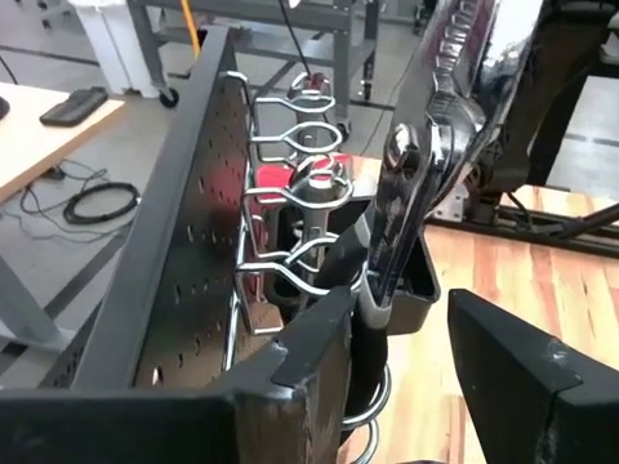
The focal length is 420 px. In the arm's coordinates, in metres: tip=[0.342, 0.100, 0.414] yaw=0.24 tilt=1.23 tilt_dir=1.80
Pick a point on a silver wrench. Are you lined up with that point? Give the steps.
Silver wrench: at (421, 168)
Where the gripper would land if lowered vertically: (404, 309)
Gap right in the picture ≈ 0.000 m
Gap up in the picture ≈ 0.002 m
Picture right, in the arm's axes = (cos(yaw), sin(yaw)) = (cos(0.24), sin(0.24)) = (0.971, 0.238)
Picture up, in the arm's axes = (-sin(yaw), cos(yaw)) = (-0.238, 0.971)
Move = gap right · picture right + gap up · picture up = 0.000 · (0.971, 0.238) + 0.002 · (-0.238, 0.971) = (0.000, 0.002) m
Target = tip + move = (0.342, 0.100) + (0.000, 0.002) = (0.342, 0.102) m
Length of the move = √(0.000² + 0.002²) = 0.002 m
Lined up (within 0.02 m)? 0.002 < 0.02, so yes
